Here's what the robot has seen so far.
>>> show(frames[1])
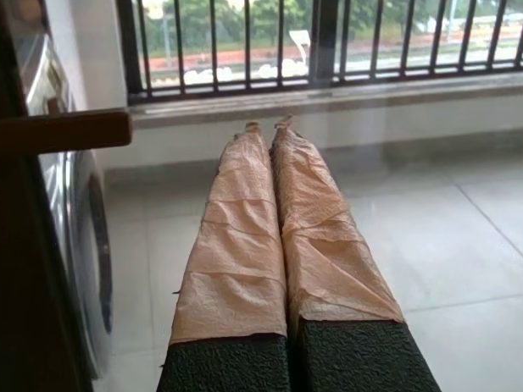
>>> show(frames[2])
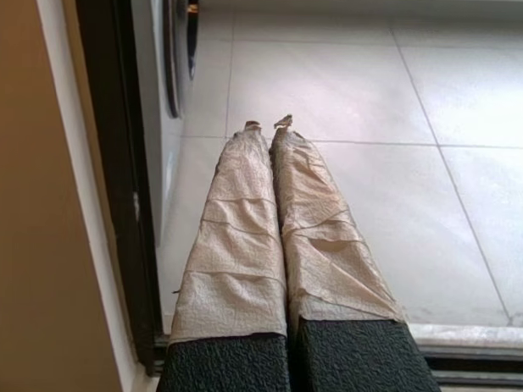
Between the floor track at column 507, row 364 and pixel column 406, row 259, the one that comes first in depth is the floor track at column 507, row 364.
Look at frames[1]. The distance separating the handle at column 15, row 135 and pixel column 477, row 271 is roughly 1.80 meters.
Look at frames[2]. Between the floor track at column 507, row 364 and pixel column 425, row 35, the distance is 1.34 meters.
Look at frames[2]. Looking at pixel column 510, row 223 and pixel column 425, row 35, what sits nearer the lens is pixel column 510, row 223.
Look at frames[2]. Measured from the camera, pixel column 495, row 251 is 1.35 meters away.
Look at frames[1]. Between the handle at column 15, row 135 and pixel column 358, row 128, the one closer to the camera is the handle at column 15, row 135.
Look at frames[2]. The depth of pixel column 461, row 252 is 1.34 meters.
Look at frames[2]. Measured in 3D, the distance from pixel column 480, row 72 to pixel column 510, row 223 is 0.70 meters.
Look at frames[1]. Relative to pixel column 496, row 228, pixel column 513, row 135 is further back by 0.37 meters.
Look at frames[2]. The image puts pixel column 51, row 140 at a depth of 0.51 meters.
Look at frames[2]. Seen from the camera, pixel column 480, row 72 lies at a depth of 1.91 meters.
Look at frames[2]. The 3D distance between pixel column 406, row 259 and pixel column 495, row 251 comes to 0.22 meters.
